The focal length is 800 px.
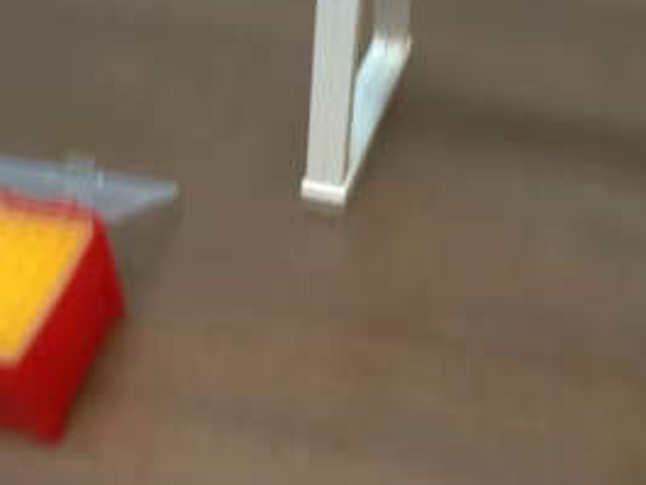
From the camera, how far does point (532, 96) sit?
53.2cm

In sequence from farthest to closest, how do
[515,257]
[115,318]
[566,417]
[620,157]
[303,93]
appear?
1. [303,93]
2. [620,157]
3. [515,257]
4. [115,318]
5. [566,417]

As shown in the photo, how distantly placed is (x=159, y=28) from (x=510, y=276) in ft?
1.042

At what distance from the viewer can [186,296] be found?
412 mm

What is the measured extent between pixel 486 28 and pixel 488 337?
288 mm

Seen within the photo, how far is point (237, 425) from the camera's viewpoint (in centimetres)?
35.8

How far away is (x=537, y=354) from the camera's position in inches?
15.07

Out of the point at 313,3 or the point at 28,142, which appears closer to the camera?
the point at 28,142

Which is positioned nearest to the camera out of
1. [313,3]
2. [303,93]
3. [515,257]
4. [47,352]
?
[47,352]

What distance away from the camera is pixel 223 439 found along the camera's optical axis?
1.160 feet

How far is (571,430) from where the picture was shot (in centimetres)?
35.2

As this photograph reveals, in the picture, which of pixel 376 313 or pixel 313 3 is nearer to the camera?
pixel 376 313

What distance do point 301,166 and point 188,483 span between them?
210 mm

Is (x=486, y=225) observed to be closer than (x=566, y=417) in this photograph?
No

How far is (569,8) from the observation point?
60.9 cm

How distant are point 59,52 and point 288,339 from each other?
0.292 metres

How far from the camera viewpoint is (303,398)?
36.7cm

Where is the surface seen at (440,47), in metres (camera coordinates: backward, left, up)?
(-0.571, -0.084, 0.138)

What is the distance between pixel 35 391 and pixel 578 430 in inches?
9.23

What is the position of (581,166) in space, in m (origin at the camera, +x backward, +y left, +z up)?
(-0.482, -0.159, 0.046)

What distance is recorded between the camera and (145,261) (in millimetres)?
428

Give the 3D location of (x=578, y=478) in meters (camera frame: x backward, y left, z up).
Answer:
(-0.336, -0.112, -0.104)

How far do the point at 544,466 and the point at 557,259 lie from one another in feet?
0.424
